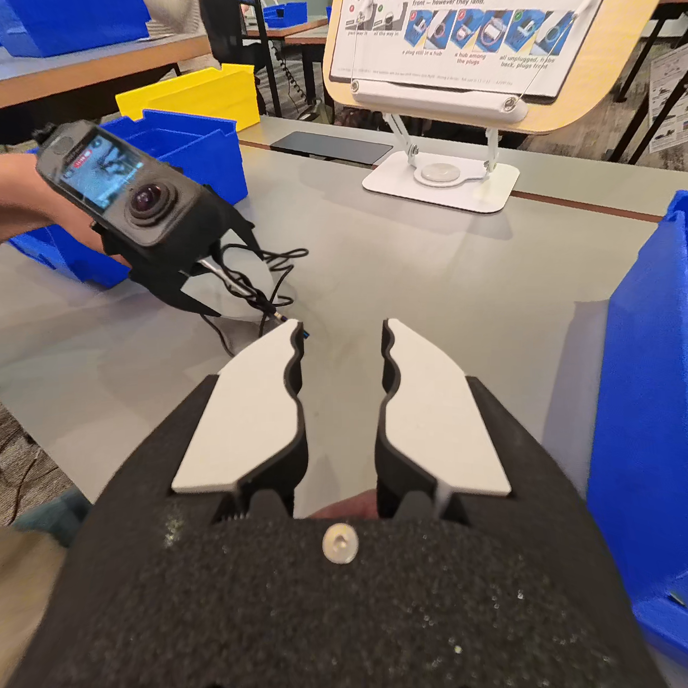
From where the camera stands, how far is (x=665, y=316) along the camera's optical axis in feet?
0.564

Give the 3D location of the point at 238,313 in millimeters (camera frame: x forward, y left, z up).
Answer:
(266, 98, 28)

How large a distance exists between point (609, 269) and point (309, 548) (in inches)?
16.86

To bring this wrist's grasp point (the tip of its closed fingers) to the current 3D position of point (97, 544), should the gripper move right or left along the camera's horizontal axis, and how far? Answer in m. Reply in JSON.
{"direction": "left", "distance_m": 0.044}

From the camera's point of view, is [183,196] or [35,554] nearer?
[183,196]

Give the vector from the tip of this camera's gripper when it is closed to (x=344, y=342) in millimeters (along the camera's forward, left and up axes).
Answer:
(145, -1, -8)

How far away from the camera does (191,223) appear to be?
136mm

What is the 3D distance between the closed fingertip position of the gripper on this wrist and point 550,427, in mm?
194

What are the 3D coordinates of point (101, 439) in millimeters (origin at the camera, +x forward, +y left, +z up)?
(242, 203, -80)

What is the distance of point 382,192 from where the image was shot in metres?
0.462

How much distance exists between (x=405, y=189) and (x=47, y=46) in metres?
0.849

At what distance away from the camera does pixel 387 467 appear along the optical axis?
0.238 ft

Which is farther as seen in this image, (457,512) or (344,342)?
(344,342)

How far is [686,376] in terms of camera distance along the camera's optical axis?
13.4 centimetres

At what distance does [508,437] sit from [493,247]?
1.170 feet

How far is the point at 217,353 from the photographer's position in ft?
0.950

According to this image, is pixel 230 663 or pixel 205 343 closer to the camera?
pixel 230 663

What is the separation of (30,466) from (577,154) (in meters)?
3.485

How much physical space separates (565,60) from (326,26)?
10.122 ft

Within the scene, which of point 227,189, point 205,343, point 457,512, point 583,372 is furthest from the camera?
point 227,189

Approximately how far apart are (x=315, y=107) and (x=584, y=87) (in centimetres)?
301.8

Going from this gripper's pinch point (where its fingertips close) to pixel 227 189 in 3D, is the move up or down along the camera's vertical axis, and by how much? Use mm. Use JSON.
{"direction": "up", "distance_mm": 231}

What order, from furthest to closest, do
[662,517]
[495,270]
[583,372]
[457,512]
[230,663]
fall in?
[495,270] > [583,372] > [662,517] > [457,512] > [230,663]

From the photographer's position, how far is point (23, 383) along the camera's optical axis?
28.1 cm

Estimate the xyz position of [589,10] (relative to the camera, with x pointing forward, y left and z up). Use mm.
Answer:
(259, -220, 300)

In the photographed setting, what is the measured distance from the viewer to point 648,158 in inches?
78.02

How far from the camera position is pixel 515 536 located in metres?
0.054
